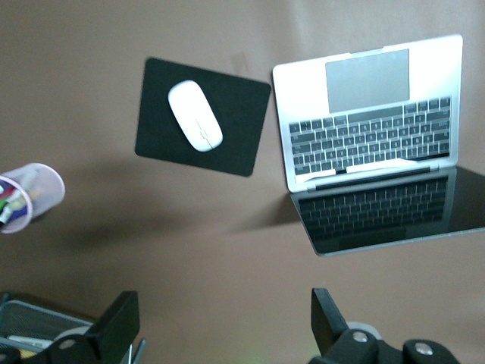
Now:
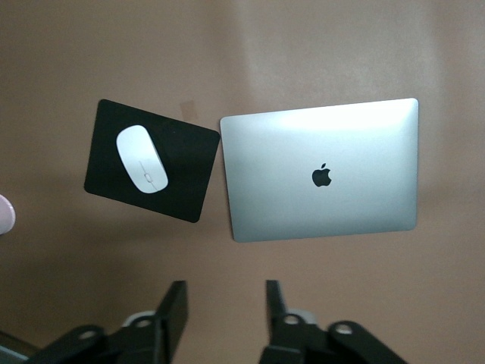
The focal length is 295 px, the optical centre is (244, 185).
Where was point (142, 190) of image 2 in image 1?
[197, 149]
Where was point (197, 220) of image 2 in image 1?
[250, 173]
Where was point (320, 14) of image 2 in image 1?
out of view
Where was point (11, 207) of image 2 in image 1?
[59, 178]
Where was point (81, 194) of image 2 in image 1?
[131, 158]
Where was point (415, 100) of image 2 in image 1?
[460, 36]
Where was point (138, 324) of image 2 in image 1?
on the gripper
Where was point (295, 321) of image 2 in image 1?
on the gripper
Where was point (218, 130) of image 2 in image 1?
[270, 81]
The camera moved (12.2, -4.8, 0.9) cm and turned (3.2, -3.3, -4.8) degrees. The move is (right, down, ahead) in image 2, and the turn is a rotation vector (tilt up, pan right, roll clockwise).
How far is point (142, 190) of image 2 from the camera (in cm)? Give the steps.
Match in image 1: (197, 149)
Lens distortion: small
Without the rotation = (197, 149) rotated by (-3.2, 3.3, 4.8) degrees = (217, 163)
Shift in x = 217 - 142 = 75 px
Pixels from centre = 217 - 244 = -27 px
Depth = (focal length × move right - pixels from centre × move ahead) / shift = (295 × 12.2 - (-27) × 0.9) / 75 = (3599 - (-24.3)) / 75 = 3623.3 / 75 = 48.3 cm
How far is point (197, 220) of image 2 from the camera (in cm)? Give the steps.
Match in image 1: (250, 173)
Lens distortion: small
Without the rotation = (250, 173) rotated by (-3.2, 3.3, 4.8) degrees = (267, 191)
Shift in x = 267 - 197 = 70 px
Pixels from centre = 267 - 244 = 23 px
Depth = (focal length × move right - pixels from centre × move ahead) / shift = (295 × 12.2 - 23 × 0.9) / 70 = (3599 - 20.7) / 70 = 3578.3 / 70 = 51.1 cm
